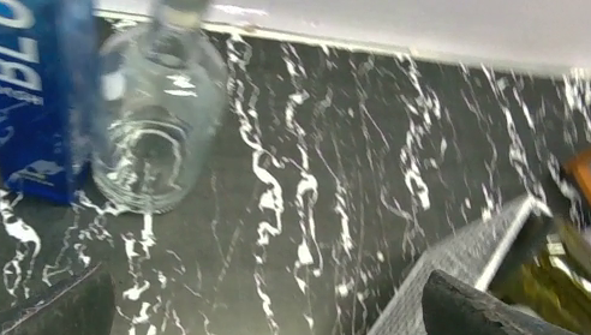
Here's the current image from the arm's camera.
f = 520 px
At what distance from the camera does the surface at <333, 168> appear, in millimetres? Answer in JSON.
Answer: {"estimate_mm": 541}
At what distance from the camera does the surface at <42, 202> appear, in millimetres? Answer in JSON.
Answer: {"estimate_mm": 422}
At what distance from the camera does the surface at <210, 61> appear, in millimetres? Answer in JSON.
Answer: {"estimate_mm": 353}
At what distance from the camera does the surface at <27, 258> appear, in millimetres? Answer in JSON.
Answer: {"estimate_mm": 398}
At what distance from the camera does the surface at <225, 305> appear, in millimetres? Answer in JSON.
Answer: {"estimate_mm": 436}
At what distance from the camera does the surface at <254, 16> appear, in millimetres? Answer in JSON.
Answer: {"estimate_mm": 593}
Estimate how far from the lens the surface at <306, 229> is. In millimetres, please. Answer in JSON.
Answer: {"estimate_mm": 498}
